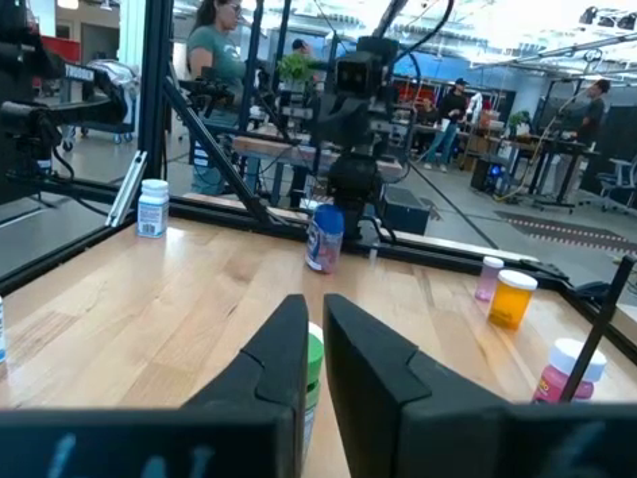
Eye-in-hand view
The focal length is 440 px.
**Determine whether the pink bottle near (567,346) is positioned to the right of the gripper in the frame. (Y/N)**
Y

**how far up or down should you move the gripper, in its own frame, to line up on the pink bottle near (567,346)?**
15.8 cm down

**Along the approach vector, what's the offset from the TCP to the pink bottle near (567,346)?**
21.9 cm

